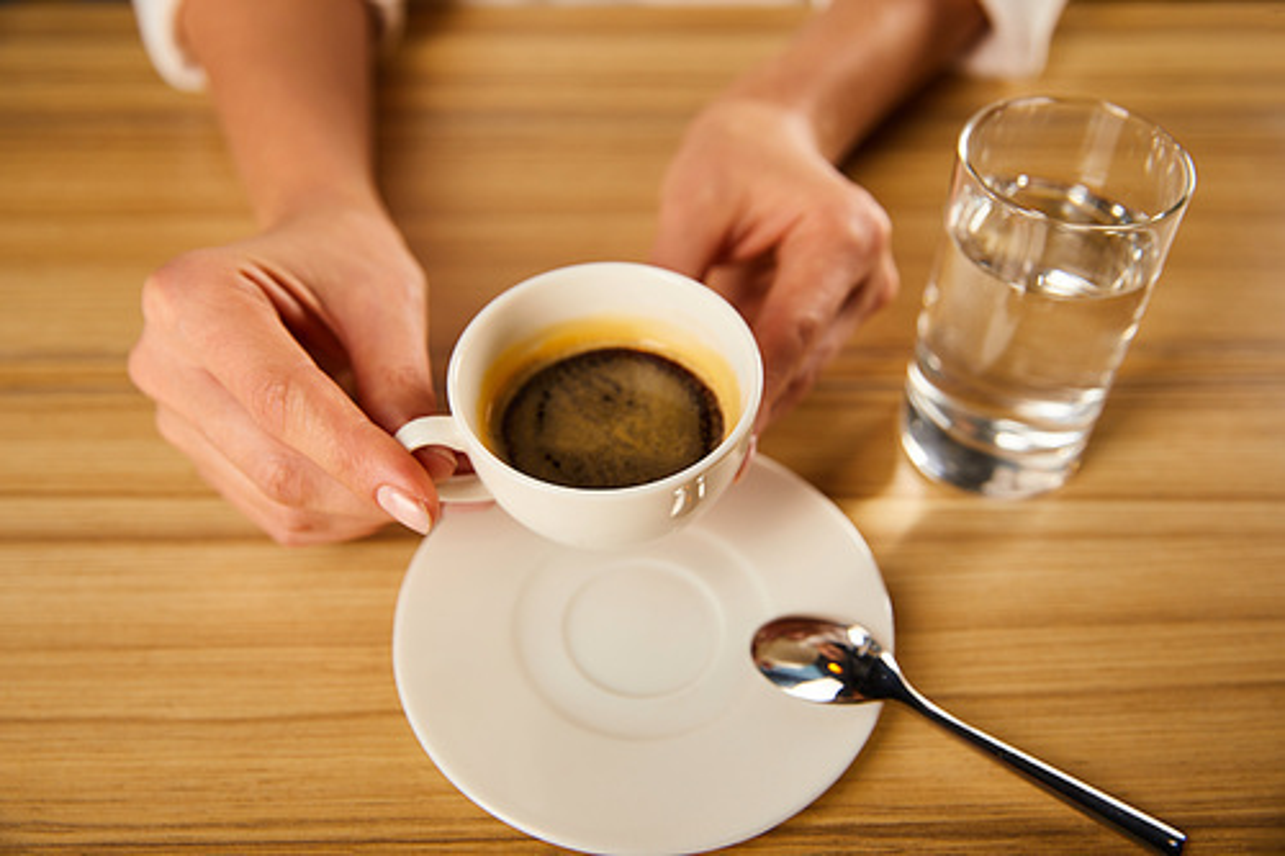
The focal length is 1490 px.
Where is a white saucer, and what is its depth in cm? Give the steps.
Pixel: (636, 669)
Edges: (404, 695), (887, 638)
Size in pixels = sqrt((887 - 404)^2 + (695 - 638)^2) = 486 px
Actual size: about 13.1 cm
Depth = focal length * actual size / size in pixels = 1490 * 13.1 / 486 = 40.2 cm
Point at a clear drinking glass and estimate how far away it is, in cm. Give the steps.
Pixel: (1036, 289)
Edges: (970, 489), (1103, 104)
Size in pixels = sqrt((1103 - 970)^2 + (489 - 104)^2) = 407 px
Actual size: about 12.1 cm
Depth = focal length * actual size / size in pixels = 1490 * 12.1 / 407 = 44.3 cm
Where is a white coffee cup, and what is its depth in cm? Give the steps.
Pixel: (587, 327)
Edges: (409, 448), (756, 345)
Size in pixels = sqrt((756 - 409)^2 + (448 - 345)^2) = 362 px
Actual size: about 10.0 cm
Depth = focal length * actual size / size in pixels = 1490 * 10.0 / 362 = 41.2 cm
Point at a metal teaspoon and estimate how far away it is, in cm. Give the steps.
Pixel: (882, 679)
Edges: (759, 628), (1180, 844)
Size in pixels = sqrt((1180 - 759)^2 + (844 - 628)^2) = 473 px
Actual size: about 12.7 cm
Depth = focal length * actual size / size in pixels = 1490 * 12.7 / 473 = 40.0 cm
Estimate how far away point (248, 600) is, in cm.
43.2
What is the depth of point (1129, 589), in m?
0.432
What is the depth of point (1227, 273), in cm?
52.0
